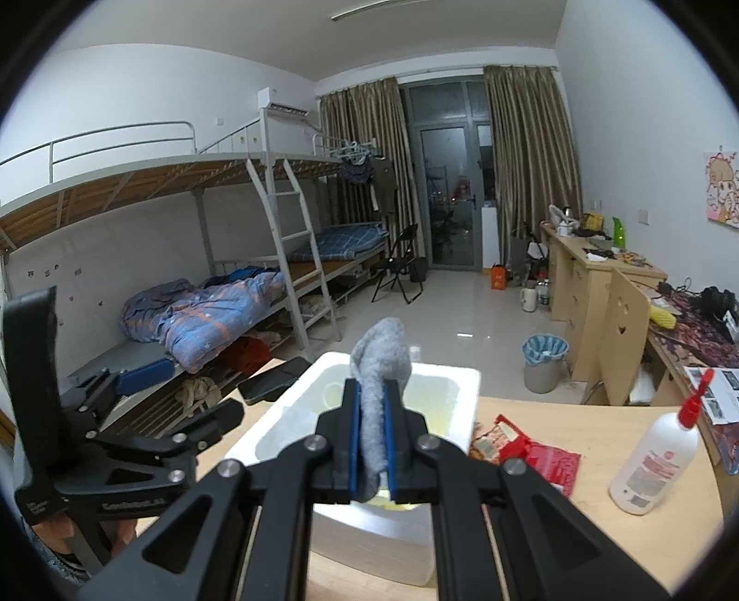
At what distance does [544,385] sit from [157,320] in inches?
92.15

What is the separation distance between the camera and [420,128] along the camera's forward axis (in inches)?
121.38

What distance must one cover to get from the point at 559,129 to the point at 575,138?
22.5cm

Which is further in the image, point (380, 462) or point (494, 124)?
point (494, 124)

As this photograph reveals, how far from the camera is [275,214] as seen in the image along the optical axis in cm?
169.8

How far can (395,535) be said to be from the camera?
12.4 centimetres

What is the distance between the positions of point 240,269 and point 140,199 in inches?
42.61

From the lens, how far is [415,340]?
2143 millimetres

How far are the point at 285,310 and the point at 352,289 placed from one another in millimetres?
874

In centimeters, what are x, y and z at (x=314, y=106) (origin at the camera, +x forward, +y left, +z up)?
(326.0, 81.7, 303.5)

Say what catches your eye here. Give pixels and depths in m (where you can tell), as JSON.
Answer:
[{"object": "red cap", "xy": [690, 412]}, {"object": "red snack packet", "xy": [536, 455], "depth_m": 0.275}, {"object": "grey sock", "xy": [380, 364], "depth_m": 0.127}, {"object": "white foam box", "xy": [464, 377], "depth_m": 0.252}]

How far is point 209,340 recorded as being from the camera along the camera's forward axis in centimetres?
122.1

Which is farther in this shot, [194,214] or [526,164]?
[526,164]

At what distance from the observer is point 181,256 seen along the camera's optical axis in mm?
2021

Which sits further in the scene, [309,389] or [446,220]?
[446,220]

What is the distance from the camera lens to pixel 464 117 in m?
2.798

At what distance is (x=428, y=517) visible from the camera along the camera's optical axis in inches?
5.20

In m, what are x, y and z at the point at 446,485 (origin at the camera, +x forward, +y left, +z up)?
(0.059, -0.019, -0.042)
